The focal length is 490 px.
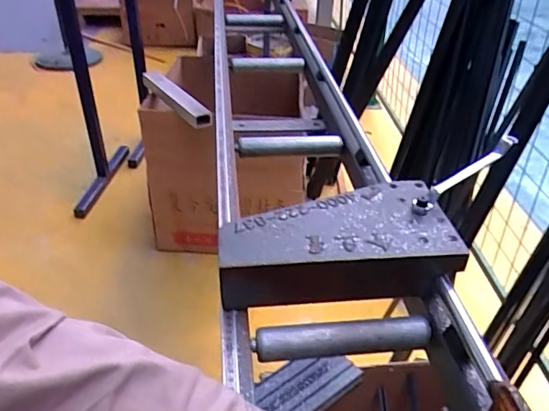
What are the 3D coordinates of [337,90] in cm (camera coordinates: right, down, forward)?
(13.1, -24.3, 102.9)

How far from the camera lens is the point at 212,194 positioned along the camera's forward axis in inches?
56.32

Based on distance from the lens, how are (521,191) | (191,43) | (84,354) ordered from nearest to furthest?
(84,354) → (521,191) → (191,43)

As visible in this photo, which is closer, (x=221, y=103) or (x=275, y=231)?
(x=275, y=231)

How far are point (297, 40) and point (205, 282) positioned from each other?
38.04 inches

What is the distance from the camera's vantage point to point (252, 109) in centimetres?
126.6

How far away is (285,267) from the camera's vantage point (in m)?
0.520

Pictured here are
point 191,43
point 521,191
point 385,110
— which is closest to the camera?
point 521,191

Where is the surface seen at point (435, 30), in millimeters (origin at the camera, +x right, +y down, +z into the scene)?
(604, -656, 1828)

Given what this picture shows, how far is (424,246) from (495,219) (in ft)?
3.403

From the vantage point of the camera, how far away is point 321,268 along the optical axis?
528 mm

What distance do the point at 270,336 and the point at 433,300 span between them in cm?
19.6

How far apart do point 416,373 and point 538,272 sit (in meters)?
0.355

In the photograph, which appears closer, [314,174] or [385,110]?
[314,174]

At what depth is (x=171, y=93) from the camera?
4.506ft

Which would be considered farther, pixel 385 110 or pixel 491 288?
pixel 385 110

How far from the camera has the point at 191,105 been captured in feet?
4.331

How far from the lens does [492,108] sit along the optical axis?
1.353 metres

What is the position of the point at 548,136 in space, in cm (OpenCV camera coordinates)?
(65.0, -16.5, 115.1)

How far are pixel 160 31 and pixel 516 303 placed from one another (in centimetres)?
233.8

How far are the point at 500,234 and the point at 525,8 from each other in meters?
0.640

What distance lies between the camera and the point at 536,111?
768mm

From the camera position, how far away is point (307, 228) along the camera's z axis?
0.564 metres
